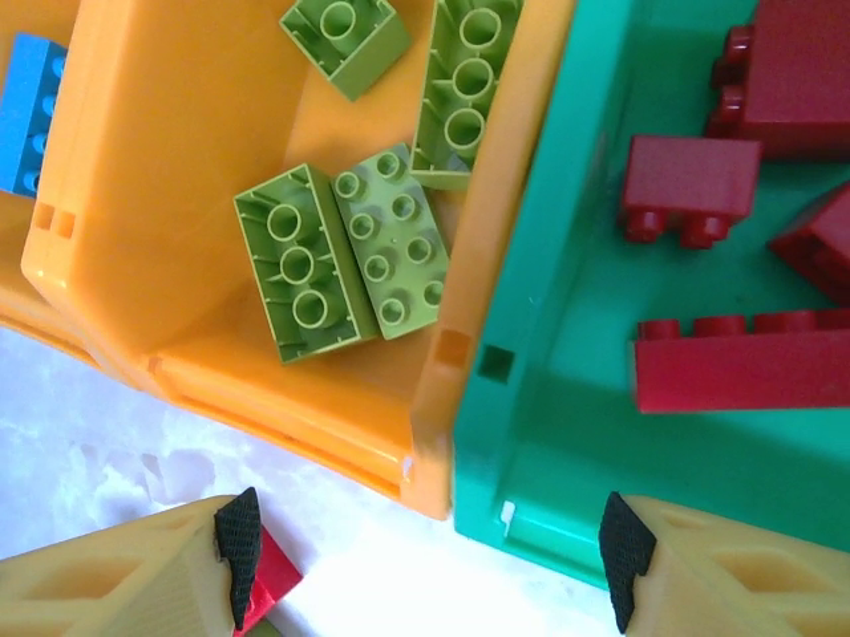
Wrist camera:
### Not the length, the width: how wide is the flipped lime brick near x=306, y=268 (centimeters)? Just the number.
3.4

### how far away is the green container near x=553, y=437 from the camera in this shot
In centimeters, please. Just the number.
17.2

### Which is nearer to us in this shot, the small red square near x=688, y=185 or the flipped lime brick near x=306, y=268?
small red square

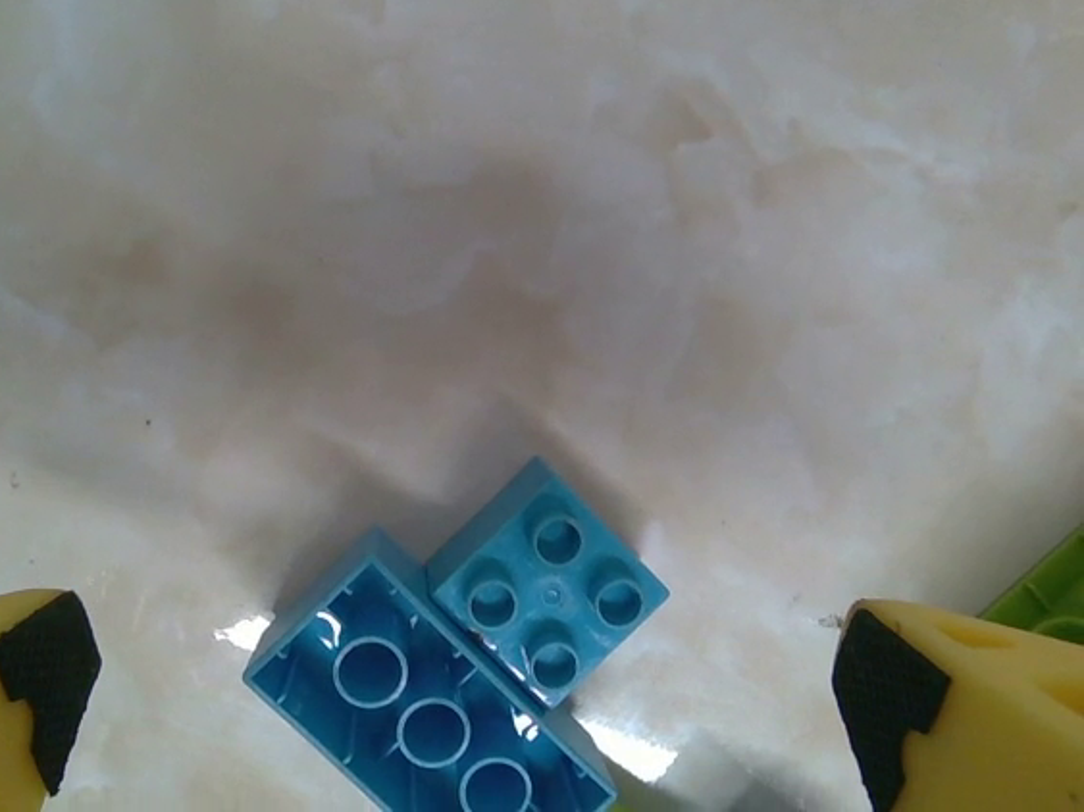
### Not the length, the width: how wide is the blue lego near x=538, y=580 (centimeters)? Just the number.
3.4

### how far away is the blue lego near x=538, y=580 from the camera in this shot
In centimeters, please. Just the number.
13.7

